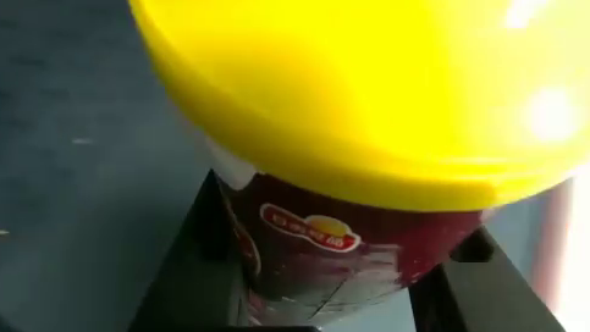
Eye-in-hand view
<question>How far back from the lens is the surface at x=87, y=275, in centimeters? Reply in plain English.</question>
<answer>The range from the camera to the surface at x=87, y=275 is 23.8 cm.</answer>
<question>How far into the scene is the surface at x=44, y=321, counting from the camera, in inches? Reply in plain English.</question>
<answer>Looking through the camera, the surface at x=44, y=321 is about 8.8 in away.</answer>
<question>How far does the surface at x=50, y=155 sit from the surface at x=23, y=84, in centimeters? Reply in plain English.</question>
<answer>The distance from the surface at x=23, y=84 to the surface at x=50, y=155 is 5.3 cm.</answer>
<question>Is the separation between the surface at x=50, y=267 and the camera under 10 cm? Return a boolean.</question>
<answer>false</answer>
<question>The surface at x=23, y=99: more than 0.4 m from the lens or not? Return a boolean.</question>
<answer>false</answer>
